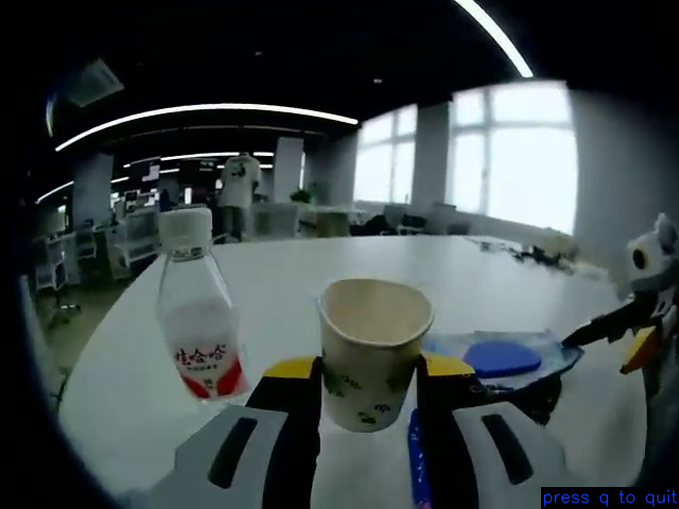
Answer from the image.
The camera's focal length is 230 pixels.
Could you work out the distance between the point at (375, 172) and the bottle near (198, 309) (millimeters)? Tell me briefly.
Roughly 4278 mm.

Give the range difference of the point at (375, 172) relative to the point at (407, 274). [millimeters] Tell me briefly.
Roughly 3412 mm farther from the camera.

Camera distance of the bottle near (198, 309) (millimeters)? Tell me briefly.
96 mm or so.

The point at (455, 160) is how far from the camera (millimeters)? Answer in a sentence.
I'd say 2579 mm.

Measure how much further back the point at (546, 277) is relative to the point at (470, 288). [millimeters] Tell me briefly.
Around 139 mm, I think.

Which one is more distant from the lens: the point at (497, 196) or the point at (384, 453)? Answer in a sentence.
That would be the point at (497, 196).

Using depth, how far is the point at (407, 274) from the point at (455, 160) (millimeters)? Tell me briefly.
Straight line: 2647 mm.

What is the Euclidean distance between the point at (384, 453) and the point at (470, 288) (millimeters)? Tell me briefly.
About 461 mm, straight-line.

